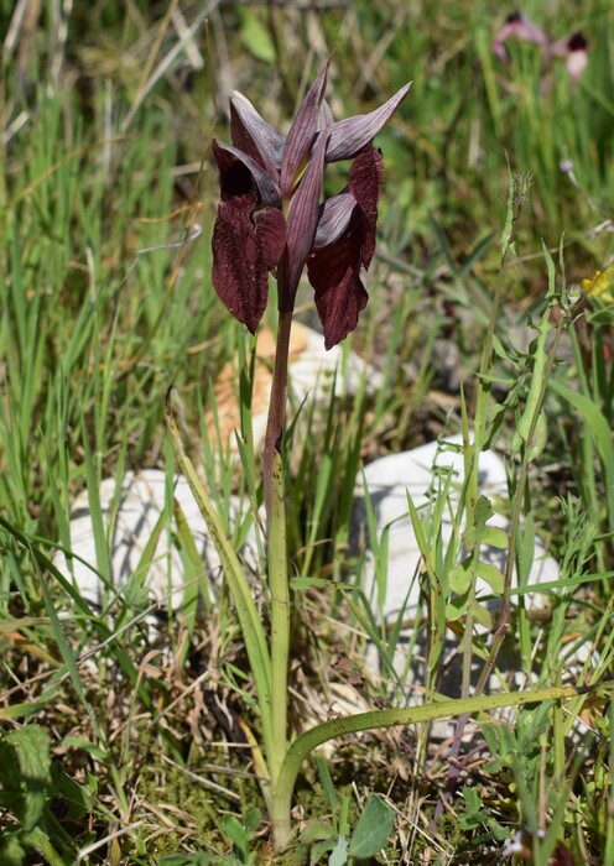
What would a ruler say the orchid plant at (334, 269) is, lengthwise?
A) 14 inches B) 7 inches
B) 7 inches
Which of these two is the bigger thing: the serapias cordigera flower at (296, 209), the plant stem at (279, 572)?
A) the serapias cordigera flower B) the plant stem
B) the plant stem
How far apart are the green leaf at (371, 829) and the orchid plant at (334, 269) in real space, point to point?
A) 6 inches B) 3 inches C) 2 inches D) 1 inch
A) 6 inches
